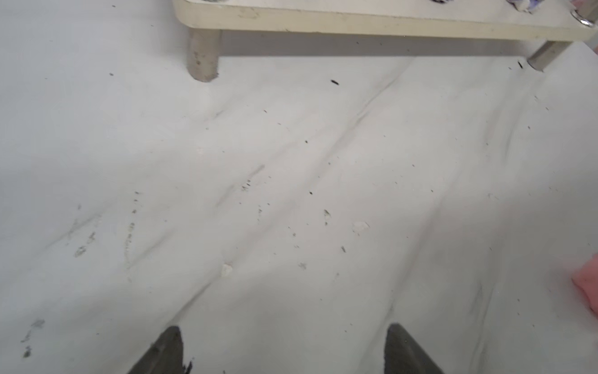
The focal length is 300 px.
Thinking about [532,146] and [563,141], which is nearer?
[532,146]

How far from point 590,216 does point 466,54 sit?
0.212 metres

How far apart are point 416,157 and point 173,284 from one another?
21.0cm

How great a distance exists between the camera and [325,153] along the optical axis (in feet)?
0.771

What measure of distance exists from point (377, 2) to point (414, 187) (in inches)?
5.59

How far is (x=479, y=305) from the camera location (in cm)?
21.2

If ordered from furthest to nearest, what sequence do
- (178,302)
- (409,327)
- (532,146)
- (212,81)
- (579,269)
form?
(532,146), (579,269), (212,81), (409,327), (178,302)

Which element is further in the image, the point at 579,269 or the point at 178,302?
the point at 579,269

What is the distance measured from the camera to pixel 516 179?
0.292 meters

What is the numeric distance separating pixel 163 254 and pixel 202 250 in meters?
0.020

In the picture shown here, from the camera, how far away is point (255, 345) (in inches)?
6.24

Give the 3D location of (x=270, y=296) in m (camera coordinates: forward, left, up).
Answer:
(0.172, 0.016, -0.057)

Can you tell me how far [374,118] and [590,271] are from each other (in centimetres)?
19.1

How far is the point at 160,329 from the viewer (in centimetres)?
14.8

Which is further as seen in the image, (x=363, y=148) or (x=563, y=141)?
(x=563, y=141)

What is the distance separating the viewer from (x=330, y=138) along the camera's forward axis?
0.801 feet

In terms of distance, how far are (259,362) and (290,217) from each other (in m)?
0.079

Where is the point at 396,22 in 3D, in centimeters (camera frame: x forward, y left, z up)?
(24.3, -7.9, 12.5)

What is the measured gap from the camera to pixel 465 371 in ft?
0.616

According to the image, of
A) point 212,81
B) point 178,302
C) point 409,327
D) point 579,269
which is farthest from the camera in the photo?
point 579,269

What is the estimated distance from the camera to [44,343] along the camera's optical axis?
132mm

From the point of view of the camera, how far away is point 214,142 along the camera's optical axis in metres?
0.208

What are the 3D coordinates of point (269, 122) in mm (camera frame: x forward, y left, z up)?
(233, 23, 48)
